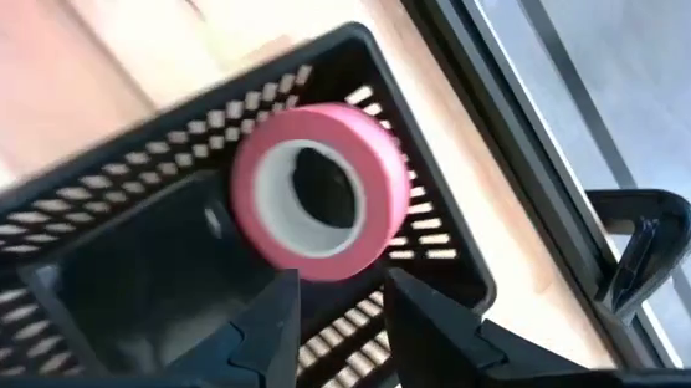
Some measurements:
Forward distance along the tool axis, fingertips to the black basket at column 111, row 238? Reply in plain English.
For the fingertips to be even with the black basket at column 111, row 238, the arm must advance 0.049 metres.
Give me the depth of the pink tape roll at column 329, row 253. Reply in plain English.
The estimated depth of the pink tape roll at column 329, row 253 from the camera is 0.143 metres.
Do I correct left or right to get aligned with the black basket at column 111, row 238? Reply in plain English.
The black basket at column 111, row 238 lies to the gripper's left.
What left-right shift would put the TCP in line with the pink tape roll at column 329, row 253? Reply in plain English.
To line the gripper up with the pink tape roll at column 329, row 253, it needs to move 0.005 metres left.
